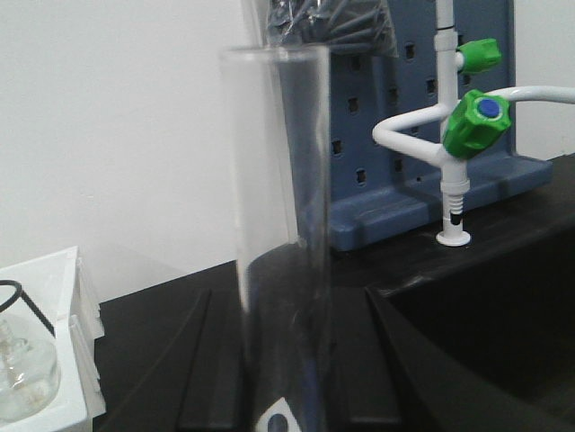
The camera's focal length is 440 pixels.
Estimate depth: the spot at (x=329, y=38).
55.6 cm.
Find the depth of the spot at (x=510, y=242).
59.7 cm.
Does the spot at (x=235, y=163) fall at a range of less than 3.5 cm from the camera? (yes/no)
No.
If you measured straight from the spot at (x=379, y=202) to the spot at (x=235, y=163) with a ruler, what would you get?
60.7 cm.
For this image, determine the depth of the spot at (x=379, y=202).
67.6 cm.
